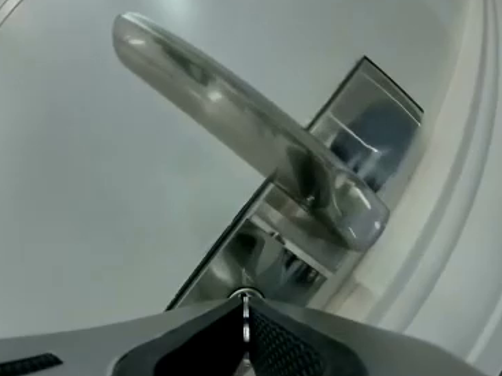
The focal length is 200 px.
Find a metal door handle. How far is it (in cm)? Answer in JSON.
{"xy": [230, 108], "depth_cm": 6.2}
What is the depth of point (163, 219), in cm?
12.7
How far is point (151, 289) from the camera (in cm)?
12.5
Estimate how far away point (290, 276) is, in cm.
11.5
